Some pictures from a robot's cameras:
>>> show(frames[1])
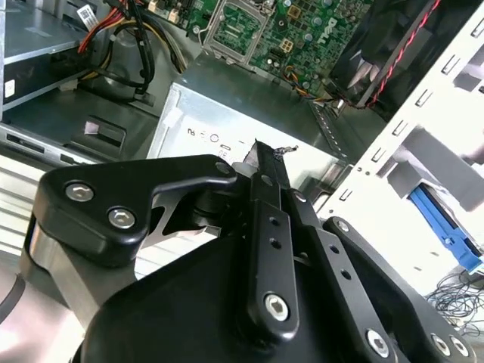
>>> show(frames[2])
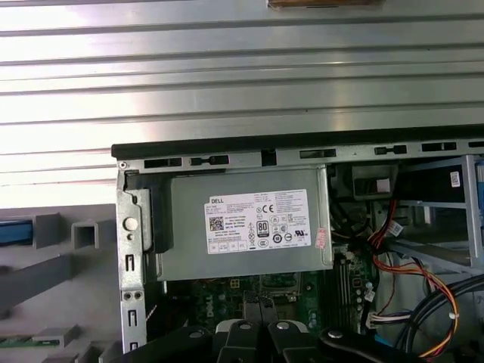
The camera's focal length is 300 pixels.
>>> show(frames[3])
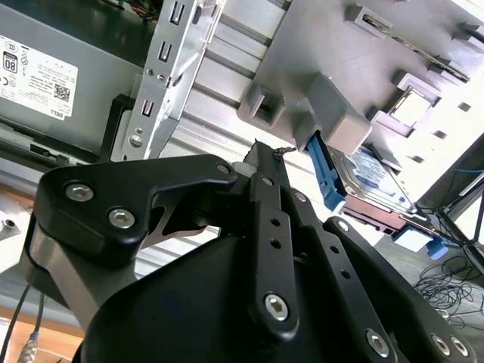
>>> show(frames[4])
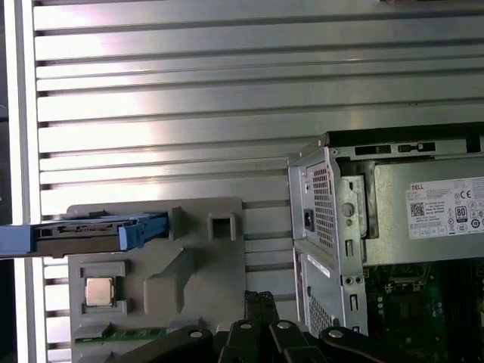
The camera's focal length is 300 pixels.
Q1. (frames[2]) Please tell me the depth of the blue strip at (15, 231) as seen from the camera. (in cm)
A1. 30.7 cm.

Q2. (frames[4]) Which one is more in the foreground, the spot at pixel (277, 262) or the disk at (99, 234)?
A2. The disk at (99, 234).

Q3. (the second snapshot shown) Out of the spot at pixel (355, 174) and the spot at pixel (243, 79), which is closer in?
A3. The spot at pixel (355, 174).

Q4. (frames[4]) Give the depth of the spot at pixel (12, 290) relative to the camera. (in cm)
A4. 37.3 cm.

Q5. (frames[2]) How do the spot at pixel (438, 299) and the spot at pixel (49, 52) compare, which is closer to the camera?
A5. The spot at pixel (438, 299).

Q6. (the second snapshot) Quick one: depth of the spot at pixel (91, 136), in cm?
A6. 37.9 cm.

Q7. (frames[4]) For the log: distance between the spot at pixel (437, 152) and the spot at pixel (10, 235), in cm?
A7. 31.9 cm.

